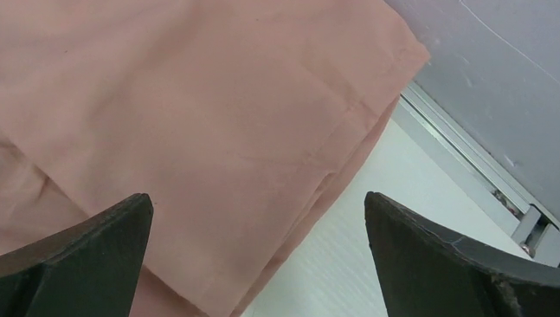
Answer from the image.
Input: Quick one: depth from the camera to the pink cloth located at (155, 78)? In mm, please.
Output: 217 mm
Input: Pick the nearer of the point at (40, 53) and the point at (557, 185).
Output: The point at (40, 53)
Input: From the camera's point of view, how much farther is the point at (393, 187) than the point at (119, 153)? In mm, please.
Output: 57 mm
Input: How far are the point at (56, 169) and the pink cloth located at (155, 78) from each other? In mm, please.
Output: 74 mm
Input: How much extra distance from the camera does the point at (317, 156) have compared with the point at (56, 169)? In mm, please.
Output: 42 mm
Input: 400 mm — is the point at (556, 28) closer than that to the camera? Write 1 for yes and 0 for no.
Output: 1
